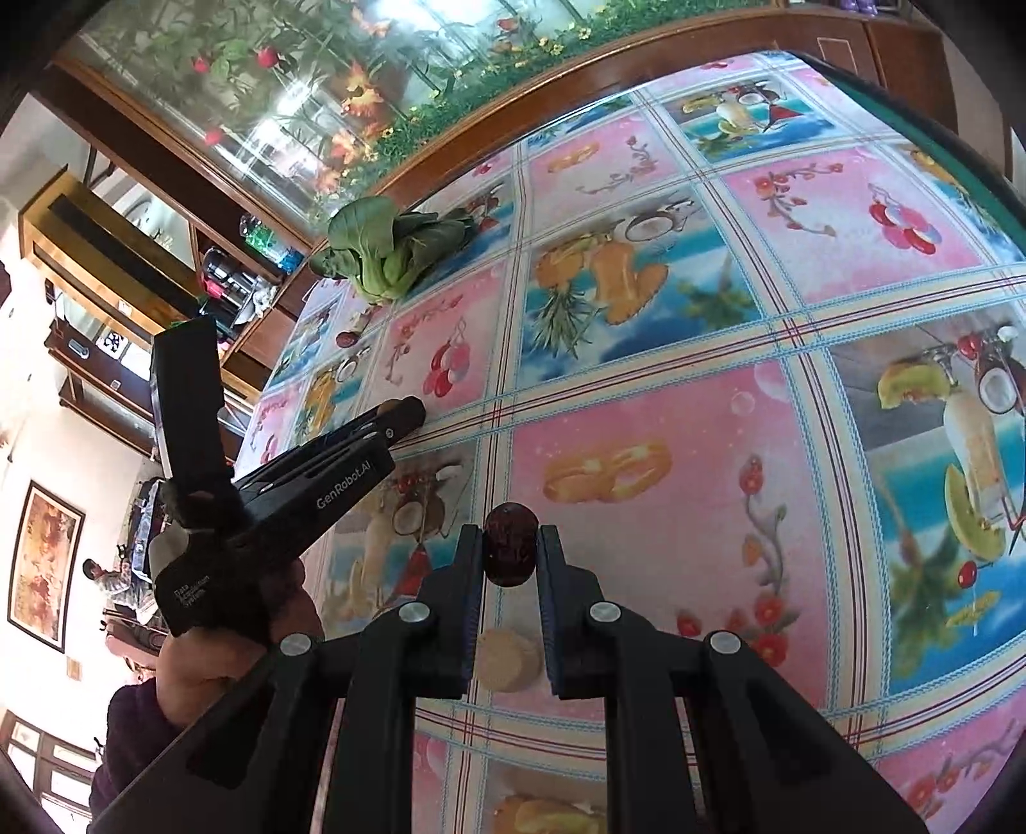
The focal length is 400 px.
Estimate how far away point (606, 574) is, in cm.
13.0
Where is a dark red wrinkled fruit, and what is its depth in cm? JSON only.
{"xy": [511, 525], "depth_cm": 11.7}
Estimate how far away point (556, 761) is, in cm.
10.3
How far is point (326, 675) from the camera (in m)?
0.062
